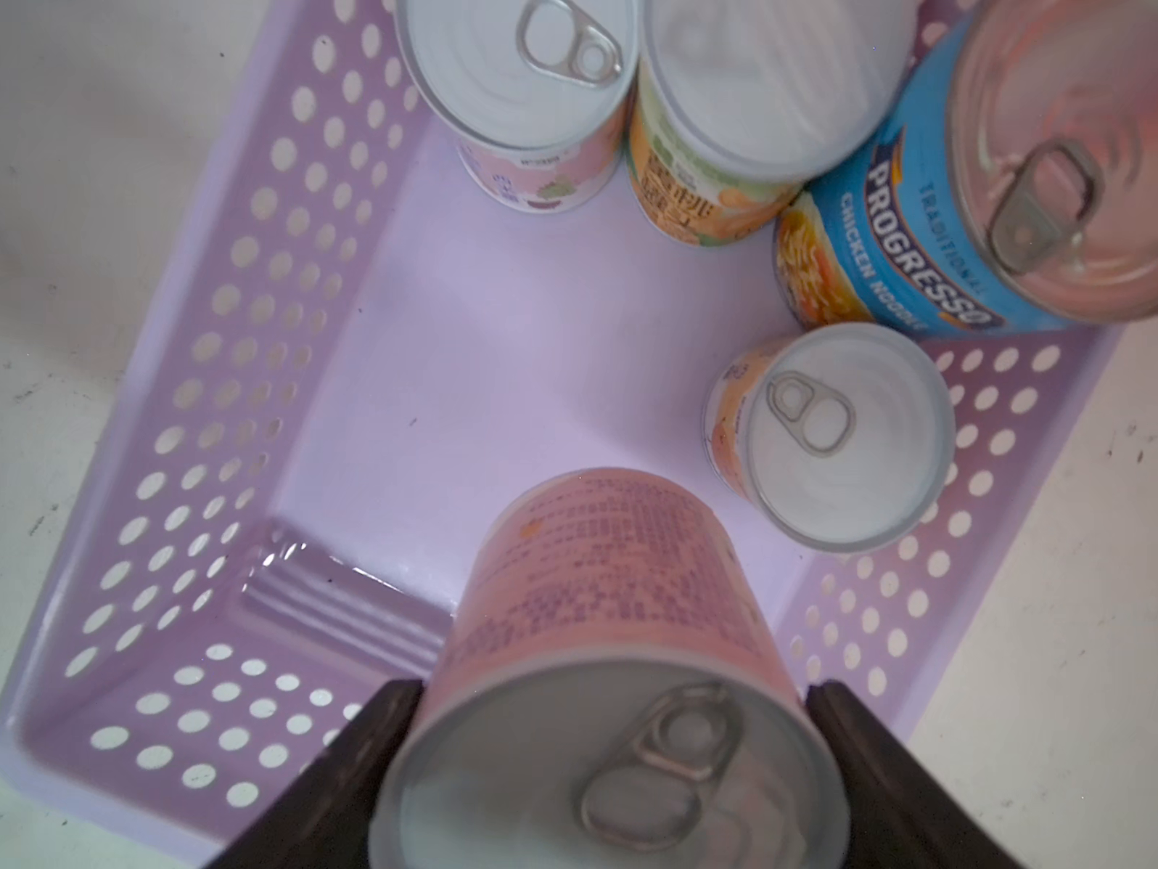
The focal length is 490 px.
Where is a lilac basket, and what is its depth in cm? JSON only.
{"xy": [398, 351], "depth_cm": 21.5}
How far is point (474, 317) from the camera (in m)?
0.215
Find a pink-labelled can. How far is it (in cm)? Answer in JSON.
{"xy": [519, 69], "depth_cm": 15.1}
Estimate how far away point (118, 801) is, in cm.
14.4
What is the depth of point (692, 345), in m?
0.221
